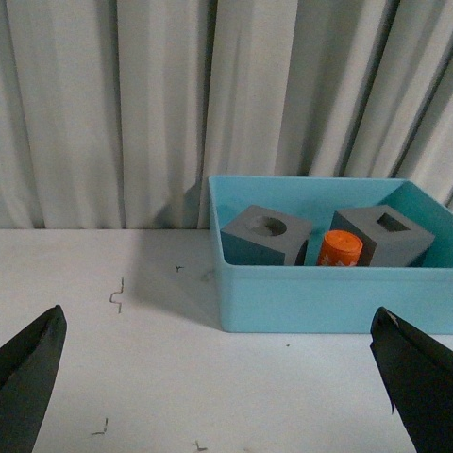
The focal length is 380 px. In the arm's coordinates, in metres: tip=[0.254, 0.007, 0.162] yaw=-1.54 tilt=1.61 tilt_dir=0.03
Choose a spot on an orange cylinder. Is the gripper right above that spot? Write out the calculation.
Orange cylinder: at (341, 247)
Where the gripper would land: below the picture
Offset right in the picture ≈ 0.194 m
Offset up in the picture ≈ 0.303 m
Picture right, in the arm's axes = (cos(yaw), sin(yaw)) = (cos(-1.54), sin(-1.54)) = (0.031, -1.000)
Picture up, in the arm's axes = (-sin(yaw), cos(yaw)) = (1.000, 0.031)
Move = offset right × picture right + offset up × picture up = 0.194 × (0.031, -1.000) + 0.303 × (1.000, 0.031) = (0.309, -0.185) m
Target = tip + move = (0.254, 0.007) + (0.309, -0.185) = (0.563, -0.178) m
Length of the move = √(0.309² + (-0.185)²) = 0.360 m
Lined up (within 0.02 m)? 0.360 ≥ 0.02, so no
